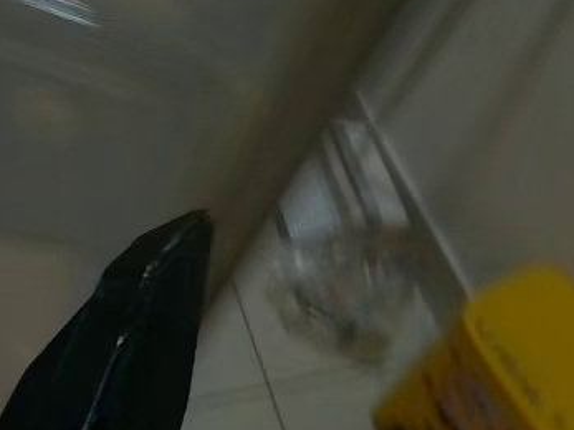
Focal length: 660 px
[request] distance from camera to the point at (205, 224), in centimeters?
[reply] about 11.1 cm
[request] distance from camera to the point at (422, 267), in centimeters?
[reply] about 108.5 cm
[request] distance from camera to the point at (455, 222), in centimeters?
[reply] about 104.3 cm
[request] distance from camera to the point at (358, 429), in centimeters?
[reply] about 92.0 cm
